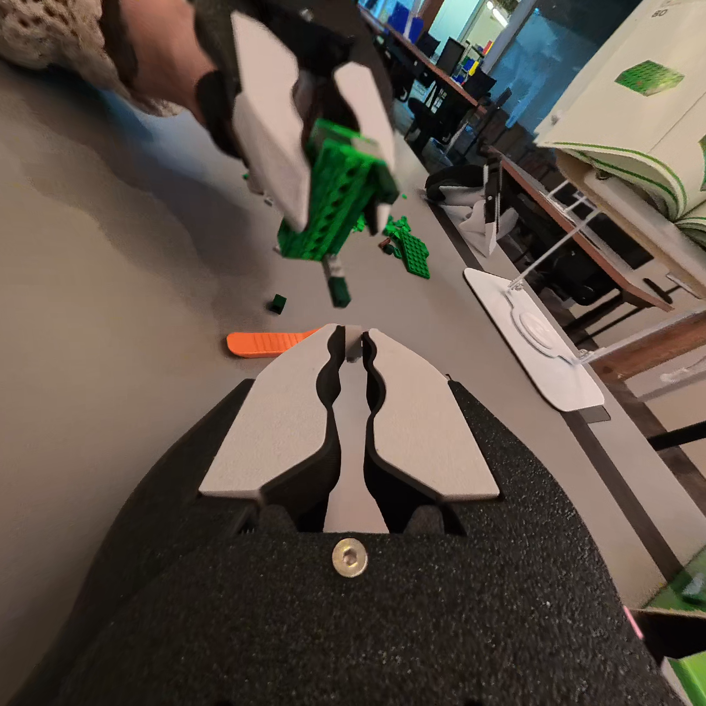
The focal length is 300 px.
**From this vantage point, how far off is the spot at pixel (598, 262) (metres)? No need to be exact. Tell me briefly.**
About 1.3 m.

**How much further away from here is the spot at pixel (498, 138) than the spot at pixel (610, 258) (metres)? No need to be exact. Tell me briefly.**
Around 3.1 m deeper.

**How far away from the viewer does the spot at pixel (390, 6) sit (metres)? No need to be exact. Tell me briefly.**
4.7 m, roughly.

**Tell me the distance from the viewpoint to the spot at pixel (91, 473). I need it in metres. No need to be exact. Tell me briefly.**
About 0.1 m from the camera.

**what is distance of the spot at pixel (653, 393) to the camera
I need it in metres. No need to be exact. Answer in a sentence.**
That's 2.8 m.

**The spot at pixel (498, 138) from the spot at pixel (91, 473), distance (metres)? No need to be exact. Tell me briefly.**
Just about 6.1 m.

**How long would a straight line from the spot at pixel (610, 258) to the spot at pixel (128, 461) be (metres)? No need to be exact. Answer in a sentence.**
It comes to 2.0 m.

**Tell me the distance between the spot at pixel (598, 262) and the spot at pixel (390, 6). I need it in metres. No need to be exact. Tell me briefly.**
6.2 m

